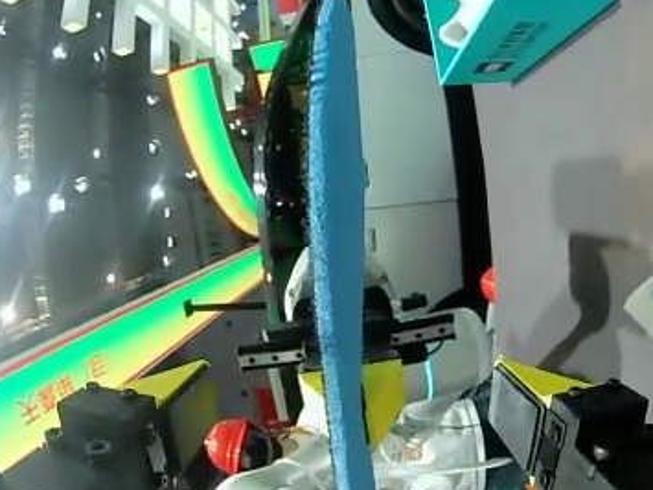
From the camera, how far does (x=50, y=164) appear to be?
14.297ft

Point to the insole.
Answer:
[335,266]

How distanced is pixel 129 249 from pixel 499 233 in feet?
20.121

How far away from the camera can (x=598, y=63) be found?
12.91 inches

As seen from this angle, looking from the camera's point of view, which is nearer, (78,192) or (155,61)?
(78,192)

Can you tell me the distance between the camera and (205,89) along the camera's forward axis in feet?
20.748

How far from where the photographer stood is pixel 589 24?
1.052ft

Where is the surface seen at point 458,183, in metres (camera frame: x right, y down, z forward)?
(0.903, -0.420, 2.543)

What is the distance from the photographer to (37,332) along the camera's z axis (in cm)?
408.5

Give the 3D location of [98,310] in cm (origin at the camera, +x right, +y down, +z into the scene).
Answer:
(-342.7, 100.1, 509.1)

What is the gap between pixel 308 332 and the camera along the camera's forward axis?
9.60 inches

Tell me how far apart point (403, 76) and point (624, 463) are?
9.004ft

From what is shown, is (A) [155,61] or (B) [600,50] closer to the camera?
(B) [600,50]

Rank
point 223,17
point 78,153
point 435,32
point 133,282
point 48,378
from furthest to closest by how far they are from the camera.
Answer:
point 223,17
point 133,282
point 78,153
point 48,378
point 435,32

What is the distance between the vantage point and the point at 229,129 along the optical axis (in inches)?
252.15

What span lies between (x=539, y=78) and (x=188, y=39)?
7865mm

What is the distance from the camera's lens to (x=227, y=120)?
641.9 cm

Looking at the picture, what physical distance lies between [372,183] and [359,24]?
114.6 cm
